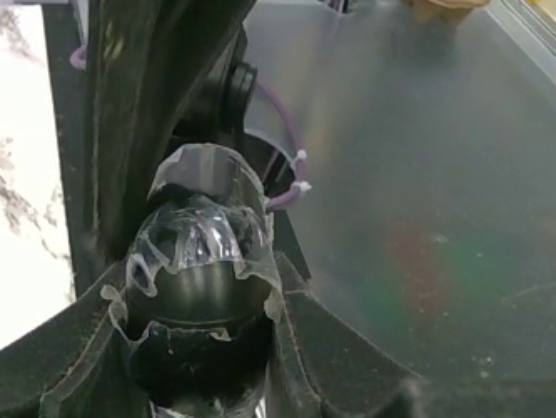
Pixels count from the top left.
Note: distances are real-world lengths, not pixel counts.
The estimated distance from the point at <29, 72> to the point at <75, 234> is 18.8 cm.
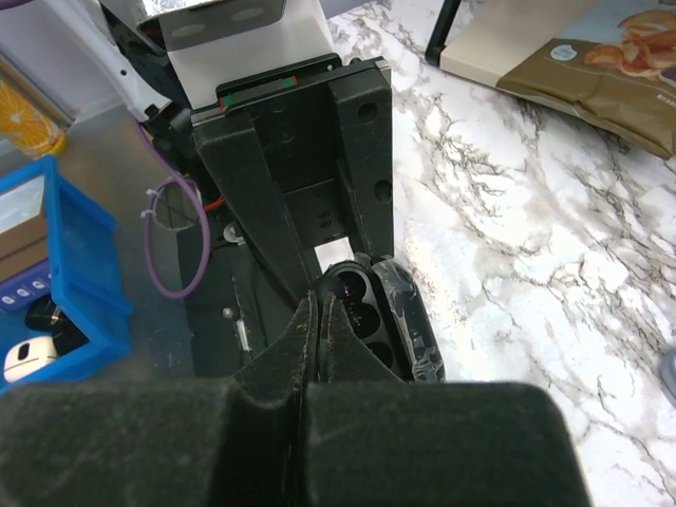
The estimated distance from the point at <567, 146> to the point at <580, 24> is 15.7 cm.
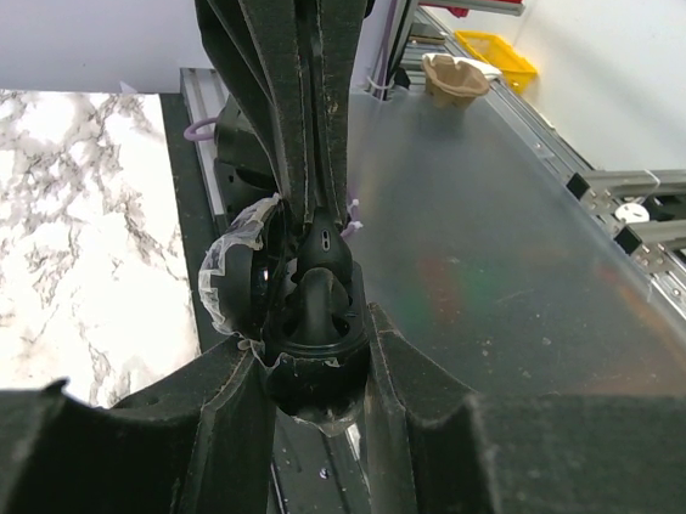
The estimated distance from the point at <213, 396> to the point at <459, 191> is 58.5 cm.
